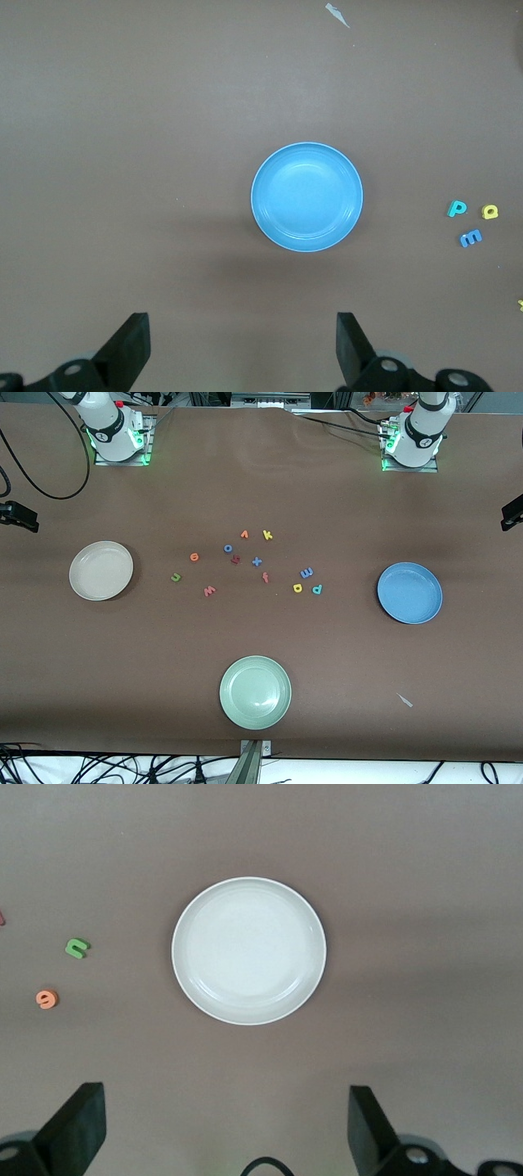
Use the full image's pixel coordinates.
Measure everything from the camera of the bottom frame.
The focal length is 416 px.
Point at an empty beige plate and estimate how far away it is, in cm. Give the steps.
Position in the image: (250, 952)
Opposite edges: (171, 951), (326, 951)
Size in pixels = 326 - 171 = 155 px
Physical size ≈ 19.9 cm
Depth = focal length · physical size / size in pixels = 416 · 19.9 / 155 = 53.4 cm
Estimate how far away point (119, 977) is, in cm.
56.4
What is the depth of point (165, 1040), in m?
0.590
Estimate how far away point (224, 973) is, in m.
0.560
